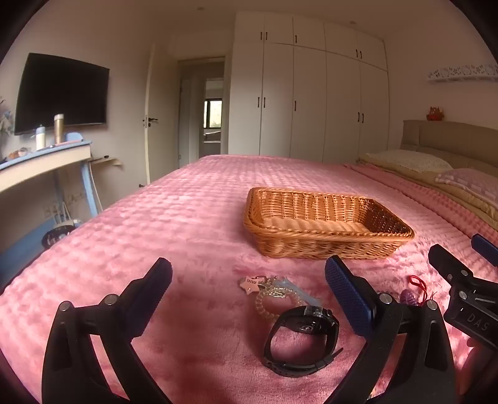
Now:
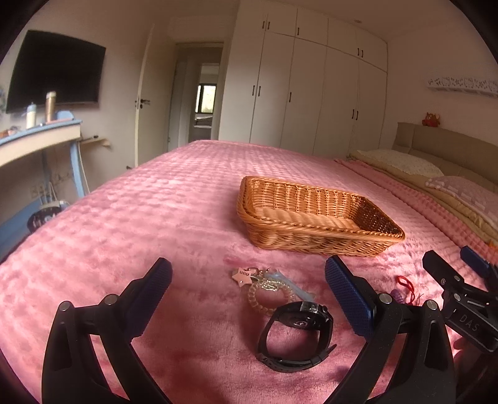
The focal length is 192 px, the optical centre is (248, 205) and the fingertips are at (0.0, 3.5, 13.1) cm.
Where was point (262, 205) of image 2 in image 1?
[271, 215]
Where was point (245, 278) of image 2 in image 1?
[252, 286]
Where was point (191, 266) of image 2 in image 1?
[201, 277]
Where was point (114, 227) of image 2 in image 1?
[127, 242]
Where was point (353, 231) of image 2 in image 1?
[360, 233]
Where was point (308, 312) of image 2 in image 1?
[312, 316]
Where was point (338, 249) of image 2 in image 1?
[347, 253]
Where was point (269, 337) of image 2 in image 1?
[275, 343]
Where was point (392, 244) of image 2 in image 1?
[402, 243]
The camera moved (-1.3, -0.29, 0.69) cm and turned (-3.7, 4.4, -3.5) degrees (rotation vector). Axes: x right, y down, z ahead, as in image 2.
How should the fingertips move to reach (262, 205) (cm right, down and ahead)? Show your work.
Same point in image 1: (271, 215)
Lens distortion: small
Without the rotation = (271, 215) rotated by (3.7, -4.4, 3.5) degrees = (256, 203)
Shift in x = 256 - 262 = -6 px, too small to triangulate
Estimated depth ≈ 39.5 cm
Right of the camera = (x - centre x) * depth / focal length = (262 - 248) * 39.5 / 192 = 2.9 cm
Down from the camera = (y - centre y) * depth / focal length = (205 - 205) * 39.5 / 192 = 0.0 cm
Offset = (right, down, depth) - fingertips = (2.9, 0.0, 39.5) - (0.0, 3.5, 13.1) = (2.9, -3.5, 26.4) cm
Between the fingers? no
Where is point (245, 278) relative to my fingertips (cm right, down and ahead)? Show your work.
Same point in image 1: (252, 286)
Lens distortion: small
Without the rotation = (252, 286) rotated by (3.7, -4.4, 3.5) degrees = (233, 272)
Shift in x = 233 - 245 = -12 px
Pixels from centre = 233 - 248 = -15 px
Depth = (focal length * move right - pixels from centre * move ahead) / shift = (192 * (-1.3) - (-15) * 0.69) / (-12) = (-249.6 - (-10.35)) / (-12) = -239.25 / (-12) = 19.9 cm
Right of the camera ≈ -0.4 cm
Down from the camera ≈ 8.0 cm
Offset = (right, down, depth) - fingertips = (-0.4, 8.0, 19.9) - (0.0, 3.5, 13.1) = (-0.4, 4.5, 6.8) cm
Between the fingers? no
